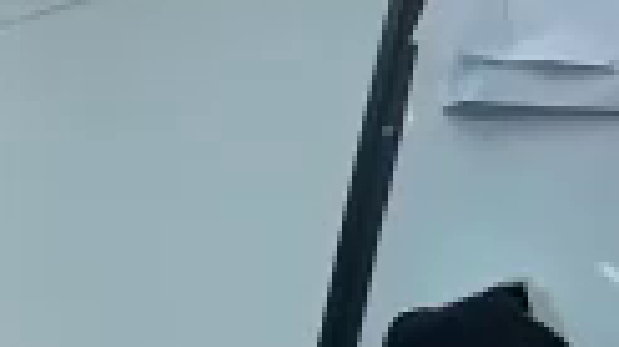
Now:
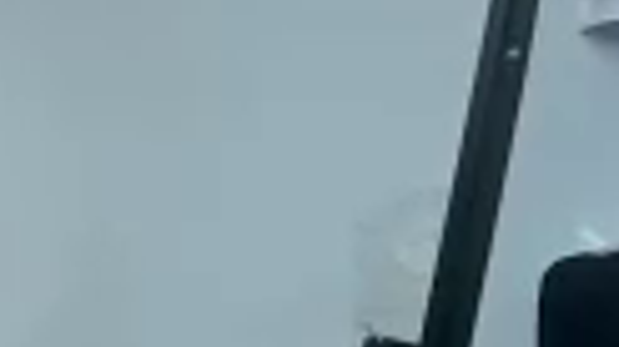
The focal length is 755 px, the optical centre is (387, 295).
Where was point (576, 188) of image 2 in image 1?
[430, 250]
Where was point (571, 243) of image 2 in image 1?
[412, 300]
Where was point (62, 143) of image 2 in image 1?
[75, 193]
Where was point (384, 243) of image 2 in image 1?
hidden
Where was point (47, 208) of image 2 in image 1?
[61, 256]
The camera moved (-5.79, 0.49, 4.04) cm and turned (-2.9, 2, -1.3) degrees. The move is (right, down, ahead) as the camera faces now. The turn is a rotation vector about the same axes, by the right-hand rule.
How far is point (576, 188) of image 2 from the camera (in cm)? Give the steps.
Same point in image 1: (430, 250)
Lens distortion: small
With the camera's turn undone = (430, 250) rotated by (2.9, -2, 1.3) degrees = (405, 212)
Parallax in x = 405 - 576 = -171 px
Pixels from centre = 405 - 387 = 18 px
Depth = (focal length × move right - pixels from centre × move ahead) / parallax = (755 × (-5.79) - 18 × 4.04) / (-171) = (-4371.45 - 72.72) / (-171) = -4444.17 / (-171) = 26.0 cm
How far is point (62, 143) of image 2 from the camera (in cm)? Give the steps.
Same point in image 1: (75, 193)
Lens distortion: too large to triangulate
Depth ≈ 195.8 cm
